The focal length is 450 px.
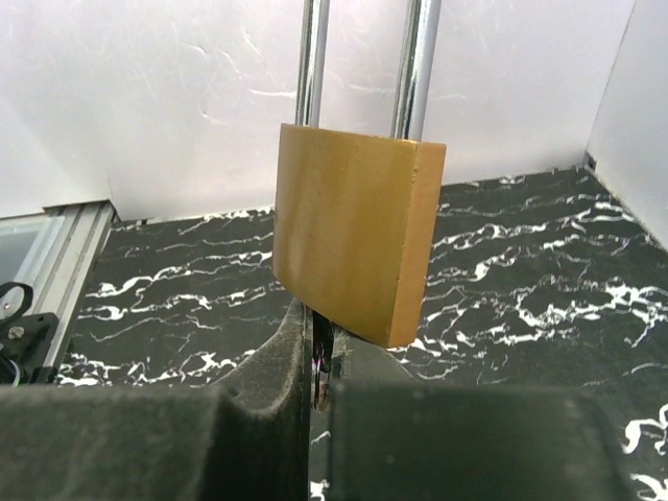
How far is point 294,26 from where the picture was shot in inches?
21.21

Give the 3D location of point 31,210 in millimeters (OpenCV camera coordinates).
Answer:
(-440, -58, 674)

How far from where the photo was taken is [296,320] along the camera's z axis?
119 millimetres

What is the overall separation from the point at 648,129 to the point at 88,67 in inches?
27.71

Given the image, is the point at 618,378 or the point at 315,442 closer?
the point at 315,442

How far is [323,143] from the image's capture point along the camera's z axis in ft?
0.348

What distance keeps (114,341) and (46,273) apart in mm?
169

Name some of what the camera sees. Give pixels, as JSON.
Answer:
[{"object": "key", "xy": [318, 367]}]

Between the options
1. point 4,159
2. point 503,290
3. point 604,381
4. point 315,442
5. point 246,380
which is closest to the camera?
point 315,442

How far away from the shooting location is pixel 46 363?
18.86 inches

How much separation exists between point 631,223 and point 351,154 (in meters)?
0.608

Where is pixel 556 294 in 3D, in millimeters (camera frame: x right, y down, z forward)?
(250, 50, 495)

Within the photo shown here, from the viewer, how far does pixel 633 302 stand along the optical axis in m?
0.479

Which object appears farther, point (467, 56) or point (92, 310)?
point (467, 56)

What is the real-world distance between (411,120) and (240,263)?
486mm

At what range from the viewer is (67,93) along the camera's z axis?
0.565 meters

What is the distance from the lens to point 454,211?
613 millimetres

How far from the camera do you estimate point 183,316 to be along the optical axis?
51.3 centimetres
